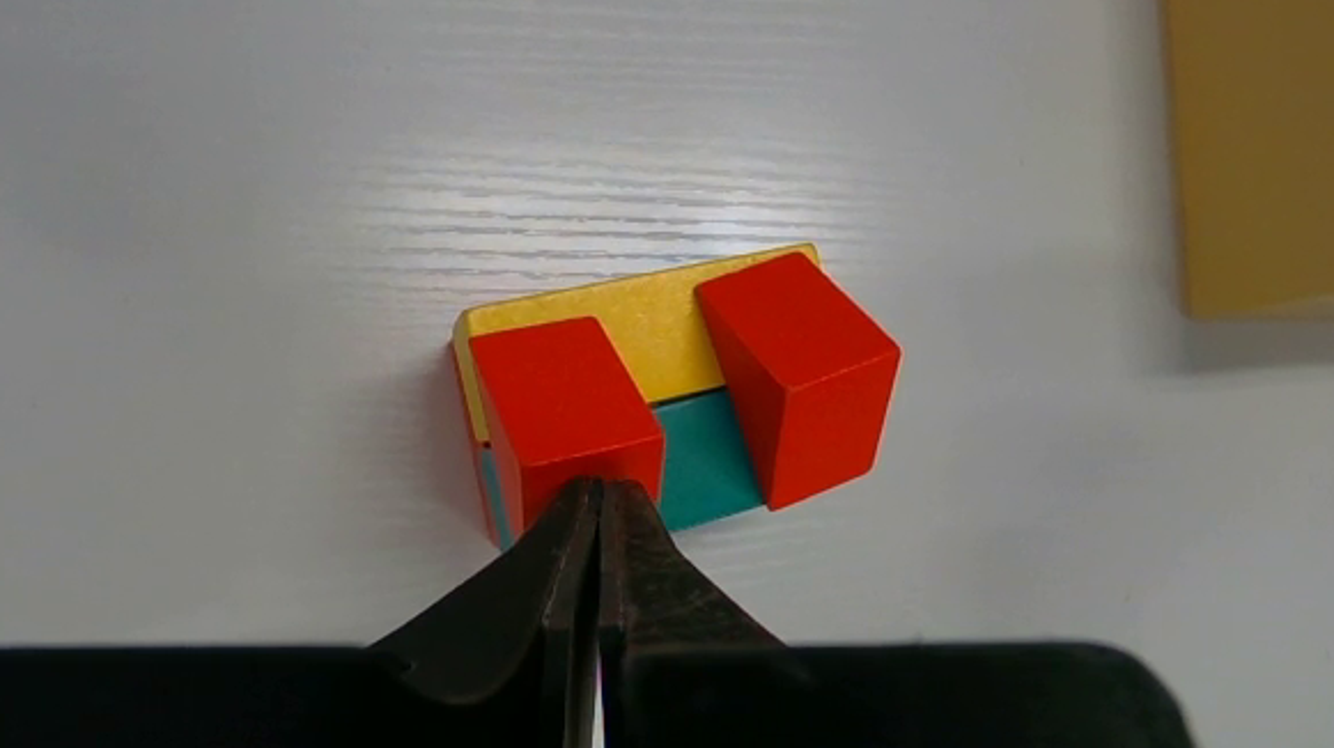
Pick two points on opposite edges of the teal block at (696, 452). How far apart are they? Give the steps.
Actual span ≈ 2.4 cm
Edges: (682, 400), (715, 517)
Apparent span = √((715 − 682)² + (517 − 400)²) = 122 px
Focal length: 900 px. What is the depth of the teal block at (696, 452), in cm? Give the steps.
Distance = focal length × actual span / apparent span = 900 × 2.4 / 122 = 17.7 cm
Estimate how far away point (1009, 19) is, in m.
0.267
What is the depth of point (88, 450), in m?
0.187
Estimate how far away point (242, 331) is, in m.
0.197
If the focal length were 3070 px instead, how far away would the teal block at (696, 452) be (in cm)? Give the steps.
Distance = focal length × actual span / apparent span = 3070 × 2.4 / 122 = 60.4 cm
